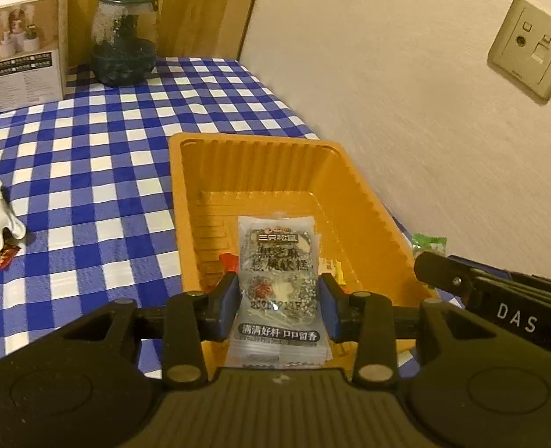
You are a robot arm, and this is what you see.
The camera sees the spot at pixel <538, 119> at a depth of 24 cm.
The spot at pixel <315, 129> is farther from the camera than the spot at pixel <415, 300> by 26 cm.
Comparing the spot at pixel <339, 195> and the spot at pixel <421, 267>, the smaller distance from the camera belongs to the spot at pixel <421, 267>.
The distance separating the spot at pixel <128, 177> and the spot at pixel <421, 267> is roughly 33 cm.
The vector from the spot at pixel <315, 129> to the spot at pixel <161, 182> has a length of 29 cm.
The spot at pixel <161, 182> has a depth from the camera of 37 cm.
